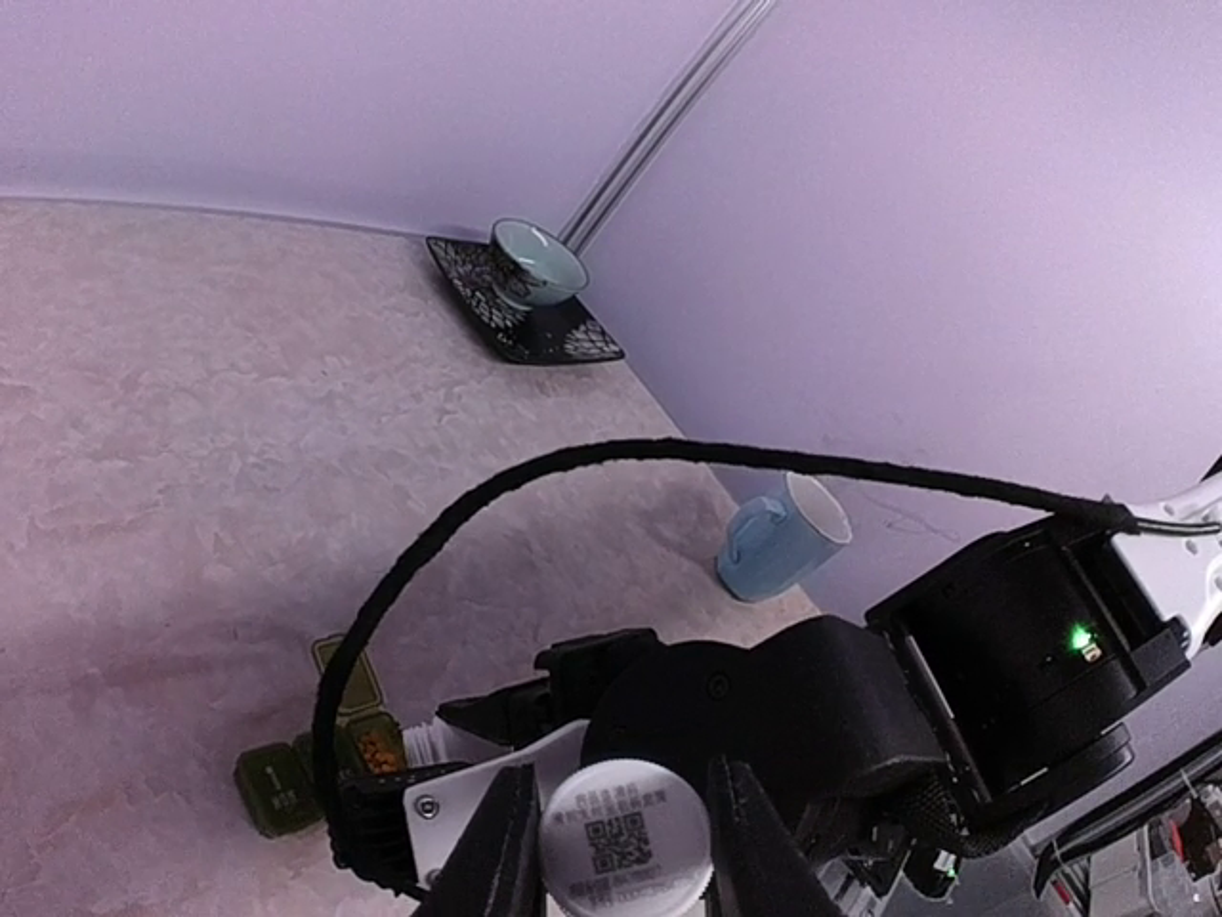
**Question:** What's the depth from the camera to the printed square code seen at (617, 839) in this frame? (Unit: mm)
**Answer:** about 79 millimetres

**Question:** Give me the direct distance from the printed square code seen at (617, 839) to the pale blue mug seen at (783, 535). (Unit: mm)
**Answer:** about 495 millimetres

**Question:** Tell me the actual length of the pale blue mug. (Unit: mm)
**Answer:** about 129 millimetres

